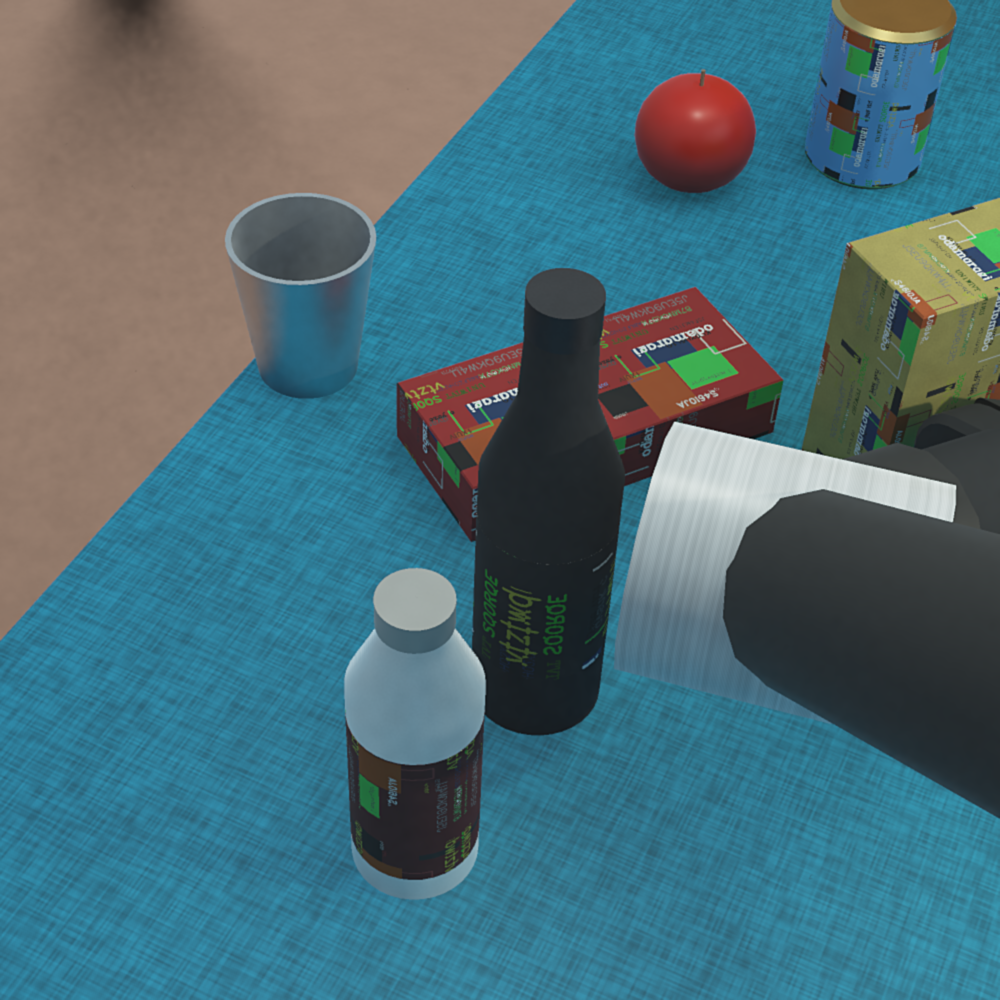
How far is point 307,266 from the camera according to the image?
0.949 meters

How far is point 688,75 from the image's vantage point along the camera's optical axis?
105.8 centimetres

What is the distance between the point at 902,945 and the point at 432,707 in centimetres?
23.2

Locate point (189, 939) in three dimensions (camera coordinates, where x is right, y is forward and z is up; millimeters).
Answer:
(-126, 712, -179)

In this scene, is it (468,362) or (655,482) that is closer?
(655,482)

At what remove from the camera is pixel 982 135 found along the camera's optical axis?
114.1 cm

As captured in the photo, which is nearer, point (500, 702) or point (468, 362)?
point (500, 702)

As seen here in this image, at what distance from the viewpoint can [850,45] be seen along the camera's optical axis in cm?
103.1

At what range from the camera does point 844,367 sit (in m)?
0.826

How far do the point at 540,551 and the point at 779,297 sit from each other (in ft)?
1.222

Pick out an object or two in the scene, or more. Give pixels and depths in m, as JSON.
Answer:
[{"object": "cup", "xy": [310, 314], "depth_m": 0.890}]

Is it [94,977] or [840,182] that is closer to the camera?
[94,977]

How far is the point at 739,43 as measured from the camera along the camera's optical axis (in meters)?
1.210

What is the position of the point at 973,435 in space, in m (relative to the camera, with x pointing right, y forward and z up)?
(0.199, 0.735, 0.027)

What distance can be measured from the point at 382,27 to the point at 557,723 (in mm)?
2334

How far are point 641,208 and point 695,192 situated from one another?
34 millimetres

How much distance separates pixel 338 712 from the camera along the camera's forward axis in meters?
0.795

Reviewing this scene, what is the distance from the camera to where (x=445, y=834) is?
0.700 metres
